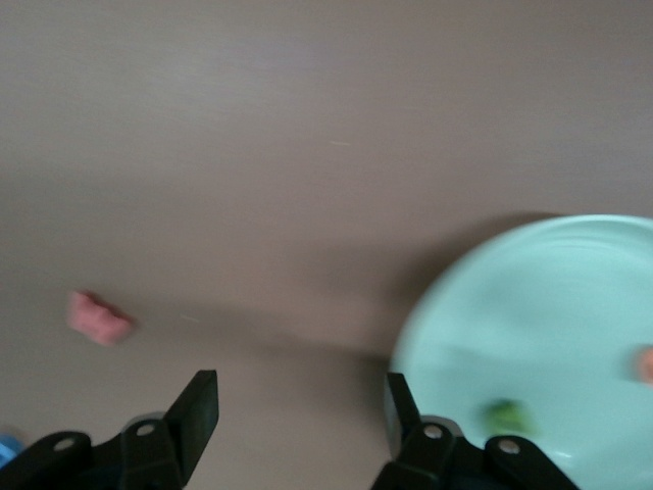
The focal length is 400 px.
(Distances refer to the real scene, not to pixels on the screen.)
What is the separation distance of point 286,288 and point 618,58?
0.721ft

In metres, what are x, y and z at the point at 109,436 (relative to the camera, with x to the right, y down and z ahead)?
(-0.149, 0.129, 0.265)

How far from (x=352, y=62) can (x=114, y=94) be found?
0.137 metres

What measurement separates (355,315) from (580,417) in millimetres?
148

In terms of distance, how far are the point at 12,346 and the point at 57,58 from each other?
0.605ft

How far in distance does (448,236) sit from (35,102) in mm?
253

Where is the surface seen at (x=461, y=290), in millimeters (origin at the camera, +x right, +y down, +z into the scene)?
(73, 24, 216)

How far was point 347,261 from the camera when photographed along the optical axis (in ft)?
0.767

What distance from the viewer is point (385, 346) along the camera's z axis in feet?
0.793

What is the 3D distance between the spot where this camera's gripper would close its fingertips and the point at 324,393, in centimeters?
9.3

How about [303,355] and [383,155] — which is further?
[303,355]

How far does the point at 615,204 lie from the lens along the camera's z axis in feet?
0.718

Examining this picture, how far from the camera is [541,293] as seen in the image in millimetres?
222

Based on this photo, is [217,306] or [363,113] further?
[217,306]

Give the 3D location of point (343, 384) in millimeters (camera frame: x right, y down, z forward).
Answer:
(9, 87, 248)

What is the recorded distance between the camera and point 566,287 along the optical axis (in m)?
0.221

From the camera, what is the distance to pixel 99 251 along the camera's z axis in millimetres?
242

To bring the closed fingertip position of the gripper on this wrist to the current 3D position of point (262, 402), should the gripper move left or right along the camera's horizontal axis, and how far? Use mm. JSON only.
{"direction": "left", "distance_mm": 32}

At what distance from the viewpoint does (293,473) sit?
262 mm

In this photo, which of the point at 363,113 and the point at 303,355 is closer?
the point at 363,113

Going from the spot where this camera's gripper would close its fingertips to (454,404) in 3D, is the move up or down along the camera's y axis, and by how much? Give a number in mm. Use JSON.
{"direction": "down", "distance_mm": 35}

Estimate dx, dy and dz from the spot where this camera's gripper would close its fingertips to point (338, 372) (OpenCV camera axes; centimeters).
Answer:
(1.7, 1.9, 8.3)

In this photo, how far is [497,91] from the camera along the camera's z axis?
0.212 metres

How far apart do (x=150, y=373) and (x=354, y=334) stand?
13.5 cm

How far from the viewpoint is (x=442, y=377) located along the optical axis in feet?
0.759
